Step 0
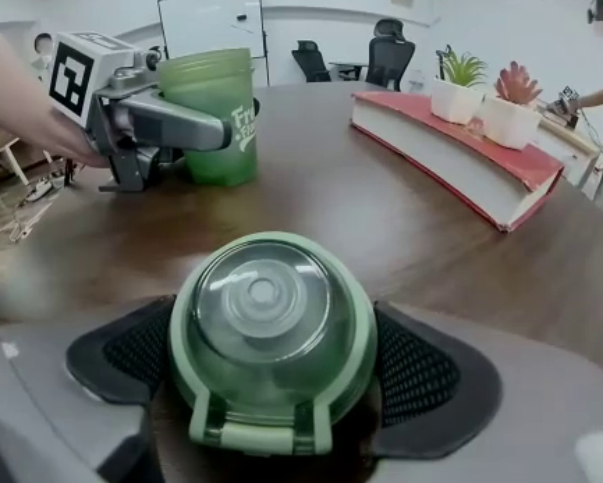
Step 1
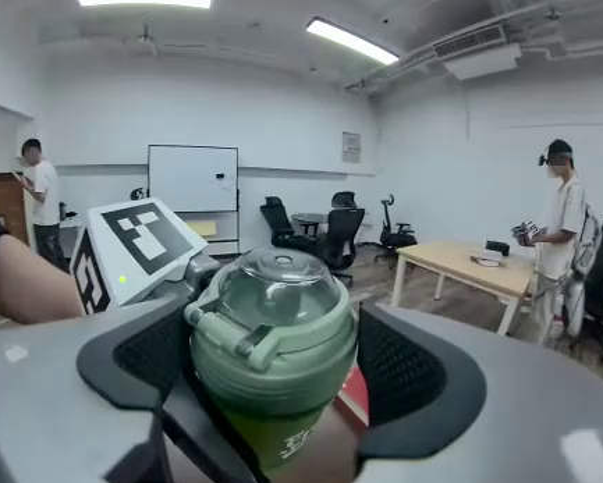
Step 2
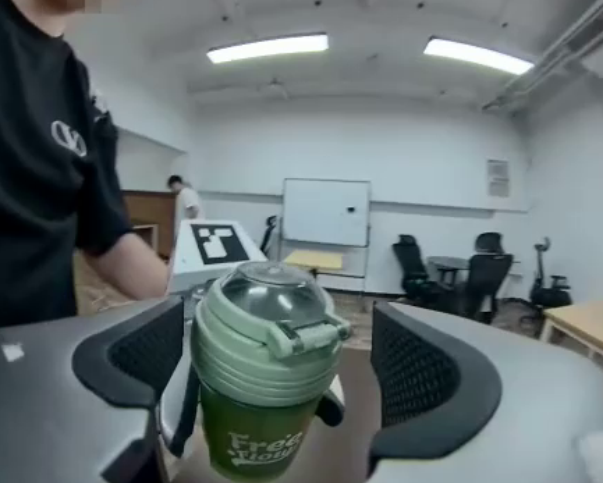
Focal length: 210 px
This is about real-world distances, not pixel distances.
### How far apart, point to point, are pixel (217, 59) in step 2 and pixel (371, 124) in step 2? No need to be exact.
92 inches

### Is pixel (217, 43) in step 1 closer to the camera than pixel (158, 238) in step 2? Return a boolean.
true

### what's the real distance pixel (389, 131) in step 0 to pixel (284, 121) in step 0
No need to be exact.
7 inches

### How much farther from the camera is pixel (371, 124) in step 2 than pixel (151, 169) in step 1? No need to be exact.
24 inches

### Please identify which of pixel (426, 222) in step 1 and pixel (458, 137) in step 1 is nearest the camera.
pixel (458, 137) in step 1

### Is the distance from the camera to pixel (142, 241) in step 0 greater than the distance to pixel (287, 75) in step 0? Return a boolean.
false

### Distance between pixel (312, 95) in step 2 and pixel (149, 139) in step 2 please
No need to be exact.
106 inches

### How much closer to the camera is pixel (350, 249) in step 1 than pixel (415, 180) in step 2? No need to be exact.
16 inches

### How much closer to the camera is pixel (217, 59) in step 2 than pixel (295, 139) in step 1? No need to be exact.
63 inches

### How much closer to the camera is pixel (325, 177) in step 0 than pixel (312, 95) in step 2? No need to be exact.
105 inches

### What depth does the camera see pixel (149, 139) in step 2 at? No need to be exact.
95 inches

